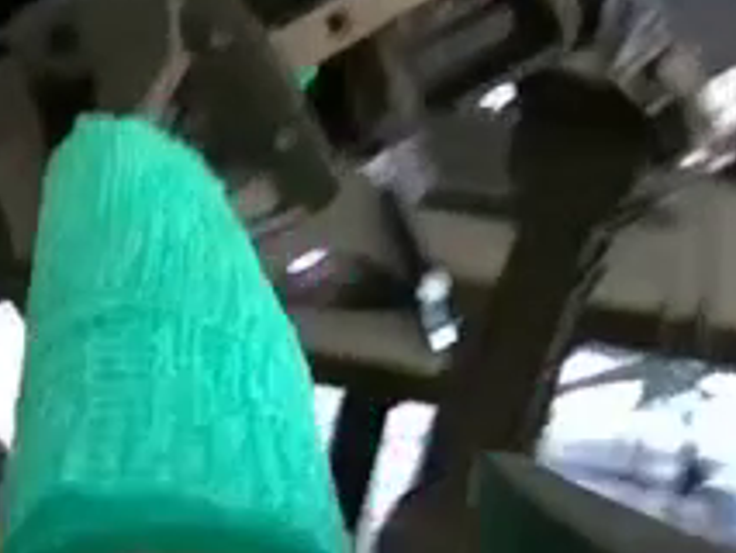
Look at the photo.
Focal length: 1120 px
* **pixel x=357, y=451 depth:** 1068 mm
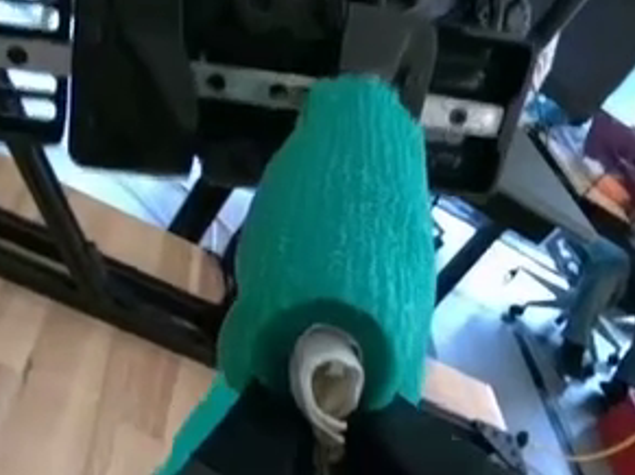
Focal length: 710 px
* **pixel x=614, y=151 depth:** 2315 mm
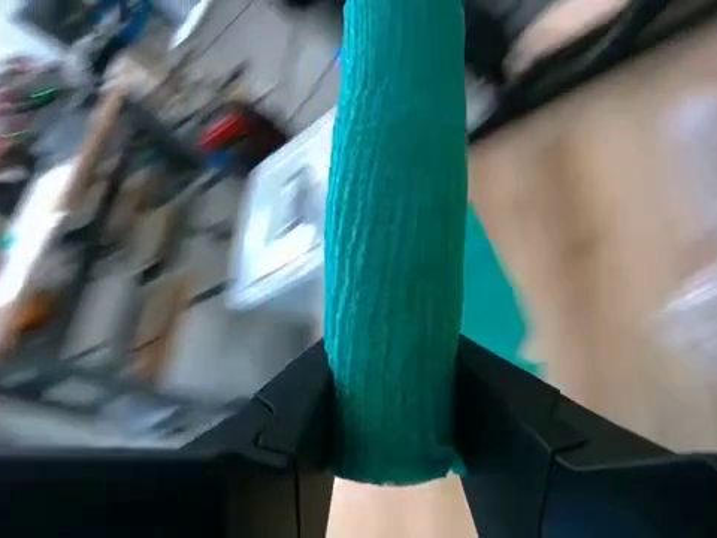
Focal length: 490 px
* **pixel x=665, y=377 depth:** 410 mm
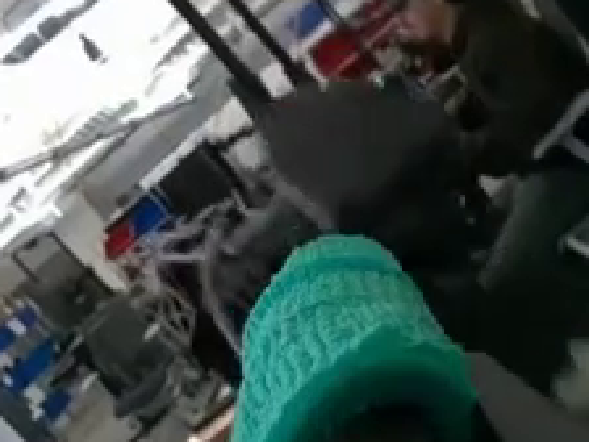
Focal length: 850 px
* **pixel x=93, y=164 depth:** 5408 mm
